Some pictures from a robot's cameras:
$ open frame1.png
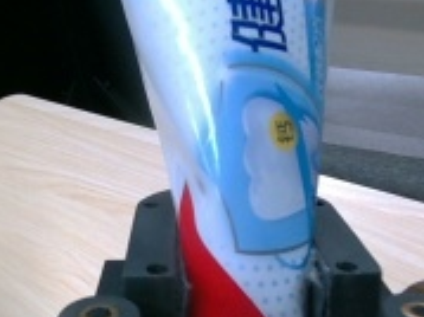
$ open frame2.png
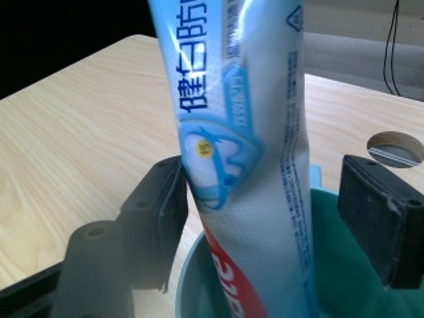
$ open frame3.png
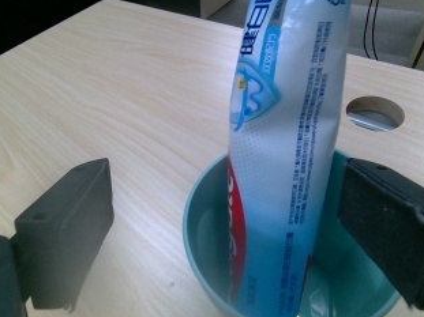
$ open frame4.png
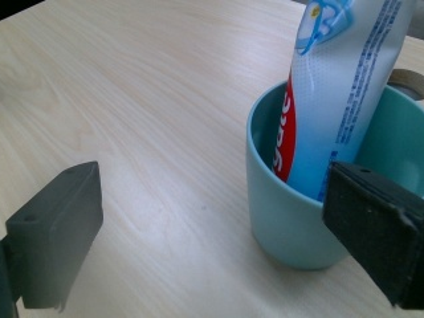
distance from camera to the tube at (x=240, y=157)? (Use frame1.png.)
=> About 80 mm
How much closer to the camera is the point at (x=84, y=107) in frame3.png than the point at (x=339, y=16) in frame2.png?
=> 849 mm
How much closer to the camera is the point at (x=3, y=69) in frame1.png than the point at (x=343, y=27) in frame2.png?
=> 177 mm
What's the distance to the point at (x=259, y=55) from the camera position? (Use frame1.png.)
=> About 80 mm
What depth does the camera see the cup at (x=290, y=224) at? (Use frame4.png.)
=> About 145 mm
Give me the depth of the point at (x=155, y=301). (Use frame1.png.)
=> About 76 mm
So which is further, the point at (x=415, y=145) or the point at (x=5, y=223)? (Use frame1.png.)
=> The point at (x=415, y=145)
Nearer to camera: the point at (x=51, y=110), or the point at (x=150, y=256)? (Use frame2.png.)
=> The point at (x=150, y=256)
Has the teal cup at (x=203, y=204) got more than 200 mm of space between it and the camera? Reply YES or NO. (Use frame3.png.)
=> NO
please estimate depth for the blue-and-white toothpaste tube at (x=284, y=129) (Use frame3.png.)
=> About 121 mm
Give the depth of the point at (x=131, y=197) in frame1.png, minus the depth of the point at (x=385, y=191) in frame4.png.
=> 329 mm
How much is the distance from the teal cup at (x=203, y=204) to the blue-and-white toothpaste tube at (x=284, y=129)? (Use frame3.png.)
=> About 54 mm
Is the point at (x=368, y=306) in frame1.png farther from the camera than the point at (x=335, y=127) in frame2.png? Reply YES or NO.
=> NO
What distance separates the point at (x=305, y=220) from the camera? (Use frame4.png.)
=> About 134 mm
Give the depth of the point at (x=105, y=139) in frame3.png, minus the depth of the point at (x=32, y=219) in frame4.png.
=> 253 mm
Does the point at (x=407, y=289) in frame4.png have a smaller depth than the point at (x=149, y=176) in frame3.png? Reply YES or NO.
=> YES
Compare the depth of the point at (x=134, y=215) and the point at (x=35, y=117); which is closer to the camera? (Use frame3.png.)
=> The point at (x=134, y=215)
